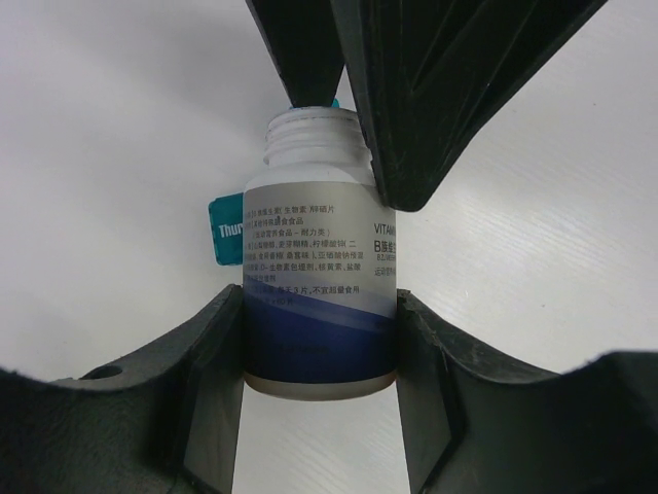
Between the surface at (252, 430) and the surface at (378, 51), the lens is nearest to the surface at (378, 51).
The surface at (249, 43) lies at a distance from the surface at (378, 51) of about 21.6 centimetres.
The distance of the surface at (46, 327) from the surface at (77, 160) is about 11.0 centimetres.
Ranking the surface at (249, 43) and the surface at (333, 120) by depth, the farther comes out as the surface at (249, 43).
